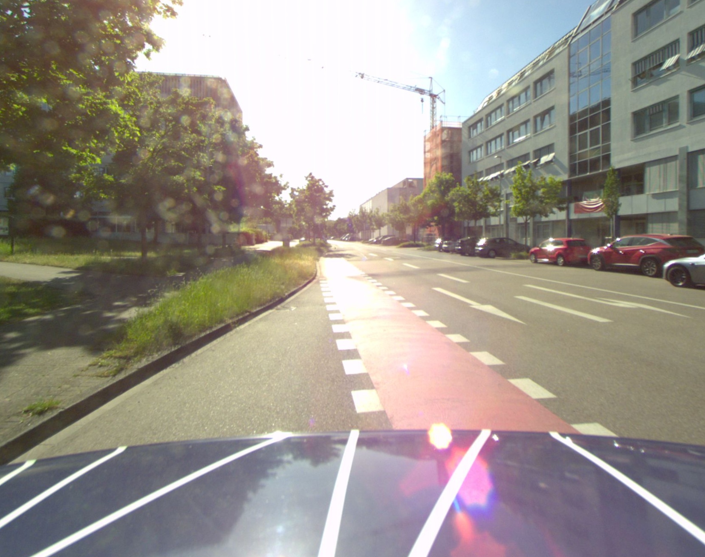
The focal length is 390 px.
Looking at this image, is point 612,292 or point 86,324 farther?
point 612,292

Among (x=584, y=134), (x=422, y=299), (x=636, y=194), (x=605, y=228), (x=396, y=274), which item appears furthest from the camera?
(x=605, y=228)

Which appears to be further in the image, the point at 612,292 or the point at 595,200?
the point at 595,200

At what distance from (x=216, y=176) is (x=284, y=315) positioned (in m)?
17.3

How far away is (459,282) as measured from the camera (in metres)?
13.9

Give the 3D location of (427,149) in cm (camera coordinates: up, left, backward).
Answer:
(2374, -1379, -6882)

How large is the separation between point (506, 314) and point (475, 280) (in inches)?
246

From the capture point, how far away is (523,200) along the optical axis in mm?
24627

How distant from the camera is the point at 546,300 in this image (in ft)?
33.0

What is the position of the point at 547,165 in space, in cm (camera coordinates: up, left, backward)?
(1088, -1881, -3625)

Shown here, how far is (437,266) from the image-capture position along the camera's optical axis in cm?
2023

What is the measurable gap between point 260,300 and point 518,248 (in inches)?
946

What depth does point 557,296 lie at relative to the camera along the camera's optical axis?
410 inches

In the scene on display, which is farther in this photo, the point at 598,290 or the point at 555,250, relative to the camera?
the point at 555,250

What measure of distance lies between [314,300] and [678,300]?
30.6 feet

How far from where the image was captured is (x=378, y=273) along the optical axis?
1754 cm

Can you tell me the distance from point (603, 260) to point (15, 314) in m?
20.2

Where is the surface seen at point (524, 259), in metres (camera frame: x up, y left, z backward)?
(1.33, -11.24, -25.31)

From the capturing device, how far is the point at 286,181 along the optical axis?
31299 mm

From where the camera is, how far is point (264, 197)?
3027 centimetres

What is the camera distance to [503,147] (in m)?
44.7

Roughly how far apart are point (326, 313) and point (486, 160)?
1832 inches

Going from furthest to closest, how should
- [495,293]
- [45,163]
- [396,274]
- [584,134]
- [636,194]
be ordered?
[584,134] > [636,194] > [396,274] > [495,293] > [45,163]
